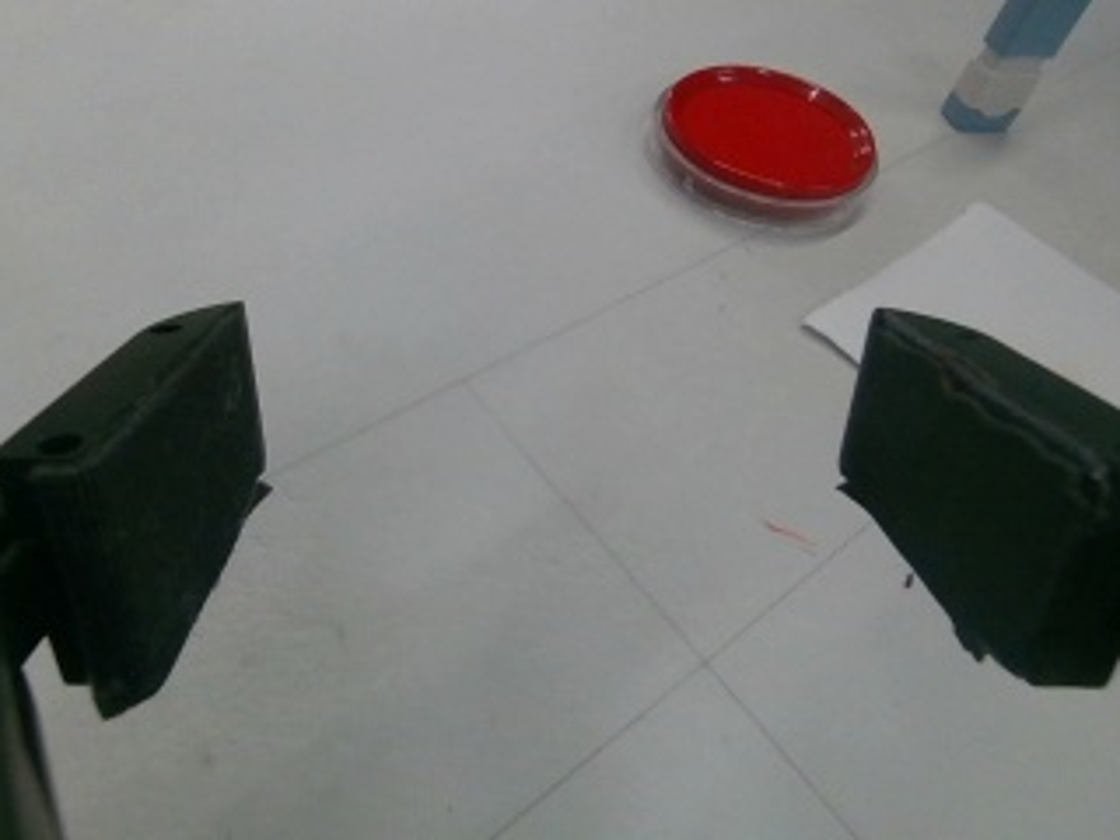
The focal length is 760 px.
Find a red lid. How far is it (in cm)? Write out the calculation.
Location: (757, 127)
Edges: (662, 106), (876, 160)
Span in pixels = sqrt((876 - 662)^2 + (160 - 106)^2) = 221 px
Actual span ≈ 7.7 cm
Depth = focal length * actual span / span in pixels = 760 * 7.7 / 221 = 26.5 cm
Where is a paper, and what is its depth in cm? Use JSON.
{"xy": [985, 278], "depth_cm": 25.2}
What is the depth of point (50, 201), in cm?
22.5
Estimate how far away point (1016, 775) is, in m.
0.157
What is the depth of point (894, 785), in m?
0.153
